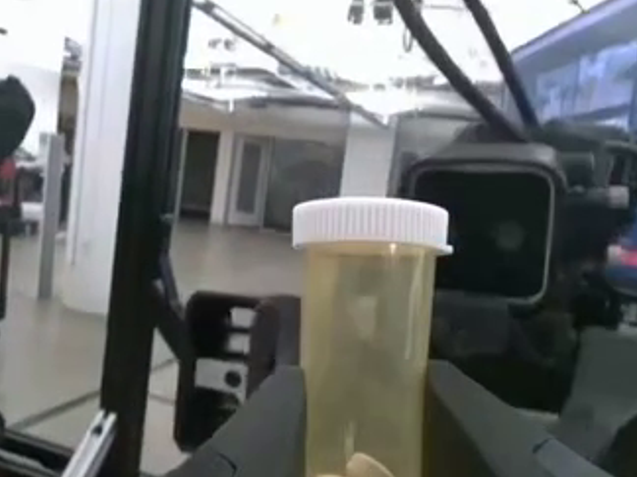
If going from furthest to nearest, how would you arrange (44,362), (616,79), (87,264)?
(87,264), (44,362), (616,79)

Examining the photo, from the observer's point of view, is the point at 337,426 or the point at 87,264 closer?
the point at 337,426

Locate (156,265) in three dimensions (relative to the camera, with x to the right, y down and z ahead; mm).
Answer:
(-146, 25, 562)

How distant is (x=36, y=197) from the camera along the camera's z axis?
14.719ft

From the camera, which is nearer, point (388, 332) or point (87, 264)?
point (388, 332)

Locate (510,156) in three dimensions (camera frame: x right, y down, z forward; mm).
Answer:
(58, -25, 199)

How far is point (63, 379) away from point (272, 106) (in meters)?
2.69

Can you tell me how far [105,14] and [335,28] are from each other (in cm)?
169.6

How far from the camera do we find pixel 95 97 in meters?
4.10

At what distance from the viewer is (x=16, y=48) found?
4.67 metres

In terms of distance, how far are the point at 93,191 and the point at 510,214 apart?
430.8 centimetres

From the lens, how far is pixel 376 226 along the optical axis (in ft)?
0.32

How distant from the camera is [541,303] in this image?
0.644ft

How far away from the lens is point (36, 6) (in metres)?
4.62

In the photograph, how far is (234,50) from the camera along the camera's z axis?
16.253 ft

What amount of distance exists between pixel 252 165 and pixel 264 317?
491.7 centimetres

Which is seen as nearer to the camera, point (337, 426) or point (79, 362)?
point (337, 426)

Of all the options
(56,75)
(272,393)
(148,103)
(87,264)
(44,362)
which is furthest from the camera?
(56,75)

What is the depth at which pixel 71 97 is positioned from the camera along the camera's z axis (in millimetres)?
4700

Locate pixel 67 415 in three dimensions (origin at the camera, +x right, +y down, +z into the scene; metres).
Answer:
(-1.158, 0.815, 2.825)

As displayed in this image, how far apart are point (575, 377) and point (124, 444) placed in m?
0.50

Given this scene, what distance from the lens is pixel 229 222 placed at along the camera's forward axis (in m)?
5.15

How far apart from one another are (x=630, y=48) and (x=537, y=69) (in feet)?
1.08
